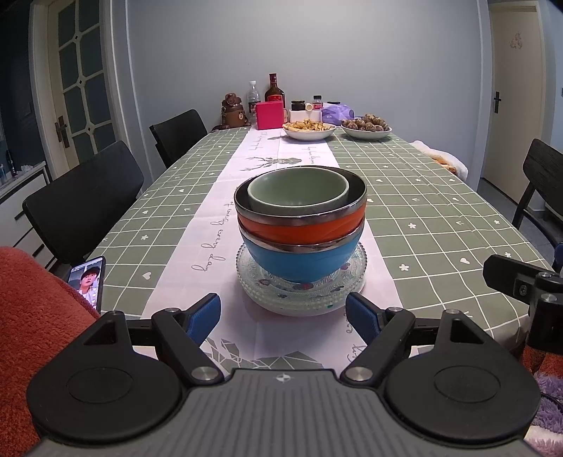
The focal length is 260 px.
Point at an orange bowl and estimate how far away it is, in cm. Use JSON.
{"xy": [323, 232], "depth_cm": 21.1}
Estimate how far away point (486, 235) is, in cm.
34.2
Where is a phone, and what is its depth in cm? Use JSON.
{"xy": [87, 276], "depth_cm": 31.3}
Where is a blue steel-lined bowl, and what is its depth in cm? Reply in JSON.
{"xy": [302, 264], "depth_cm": 22.7}
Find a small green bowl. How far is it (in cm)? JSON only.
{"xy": [294, 191], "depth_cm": 27.1}
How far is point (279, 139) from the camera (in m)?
0.876
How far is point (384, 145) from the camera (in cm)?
78.5
